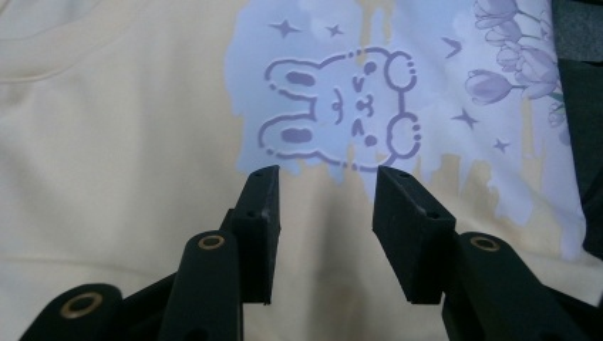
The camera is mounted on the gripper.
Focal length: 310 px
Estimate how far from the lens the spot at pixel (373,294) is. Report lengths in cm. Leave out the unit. 13.0
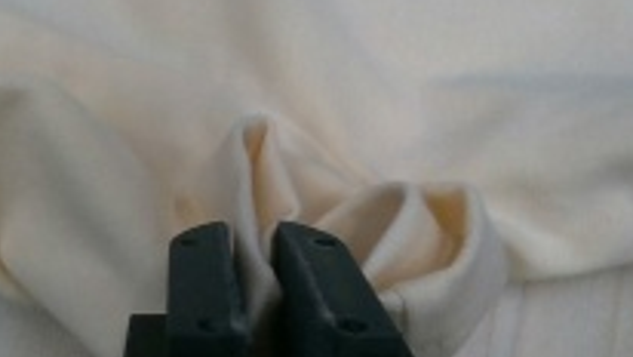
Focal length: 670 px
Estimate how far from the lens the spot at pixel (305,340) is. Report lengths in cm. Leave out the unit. 8.6
